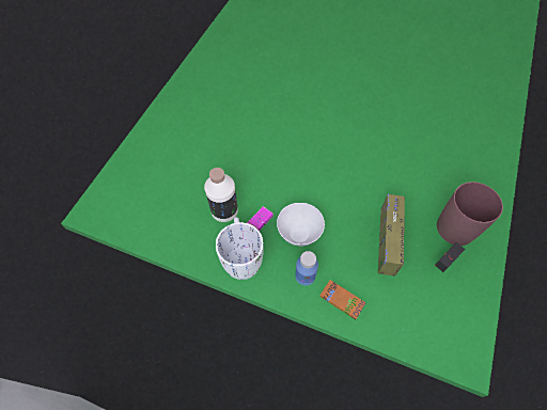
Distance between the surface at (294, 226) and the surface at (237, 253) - 5.5 inches
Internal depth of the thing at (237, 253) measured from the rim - 3.6 inches
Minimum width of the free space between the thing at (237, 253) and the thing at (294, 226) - 1.8 inches
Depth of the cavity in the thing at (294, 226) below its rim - 2.0 inches
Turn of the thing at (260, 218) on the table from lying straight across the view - 50°
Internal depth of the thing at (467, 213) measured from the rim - 4.4 inches
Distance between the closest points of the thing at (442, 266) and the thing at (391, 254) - 3.2 inches
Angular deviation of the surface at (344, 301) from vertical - 89°
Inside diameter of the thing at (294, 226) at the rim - 3.9 inches
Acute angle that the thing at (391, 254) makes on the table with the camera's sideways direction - 80°
